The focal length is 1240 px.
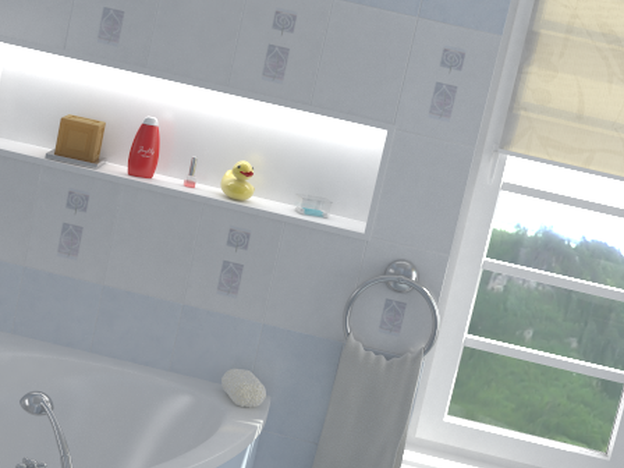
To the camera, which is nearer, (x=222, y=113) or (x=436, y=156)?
(x=436, y=156)

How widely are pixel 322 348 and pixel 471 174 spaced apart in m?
0.71

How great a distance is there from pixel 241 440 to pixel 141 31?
1241 millimetres

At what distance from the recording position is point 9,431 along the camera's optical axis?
3.67 m

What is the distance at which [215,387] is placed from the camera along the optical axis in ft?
12.4

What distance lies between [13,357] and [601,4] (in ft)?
6.74

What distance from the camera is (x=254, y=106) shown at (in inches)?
152

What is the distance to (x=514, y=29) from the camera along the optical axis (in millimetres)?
3737

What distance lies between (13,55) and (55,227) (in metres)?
0.58

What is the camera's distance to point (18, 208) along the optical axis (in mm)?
3799

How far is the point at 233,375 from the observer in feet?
12.1

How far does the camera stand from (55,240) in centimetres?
380

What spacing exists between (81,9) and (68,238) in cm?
70

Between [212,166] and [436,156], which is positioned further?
[212,166]

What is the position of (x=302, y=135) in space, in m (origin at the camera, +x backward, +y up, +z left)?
(-3.86, 0.31, 0.03)

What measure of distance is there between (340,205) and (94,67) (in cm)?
89

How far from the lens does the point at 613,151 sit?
3747mm

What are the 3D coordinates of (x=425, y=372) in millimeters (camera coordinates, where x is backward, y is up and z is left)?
(-3963, -443, -364)

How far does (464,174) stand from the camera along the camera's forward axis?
143 inches

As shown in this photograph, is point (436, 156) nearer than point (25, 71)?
Yes

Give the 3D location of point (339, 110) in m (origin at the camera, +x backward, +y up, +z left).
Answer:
(-3.64, 0.37, -0.08)
